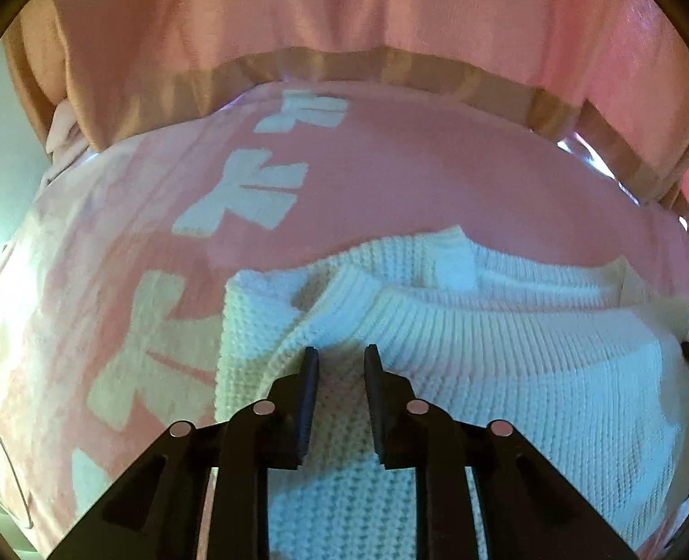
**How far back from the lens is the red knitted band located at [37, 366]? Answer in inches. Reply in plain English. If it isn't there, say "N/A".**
N/A

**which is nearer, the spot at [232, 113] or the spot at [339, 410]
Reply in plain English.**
Measured from the camera, the closer of the spot at [232, 113] and the spot at [339, 410] is the spot at [339, 410].

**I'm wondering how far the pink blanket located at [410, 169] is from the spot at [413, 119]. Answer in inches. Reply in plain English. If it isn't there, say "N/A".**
The actual distance between the spot at [413, 119] and the pink blanket located at [410, 169] is close to 4.0 inches.

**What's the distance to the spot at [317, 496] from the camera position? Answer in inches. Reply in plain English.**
The camera sees the spot at [317, 496] at a depth of 3.3 inches.

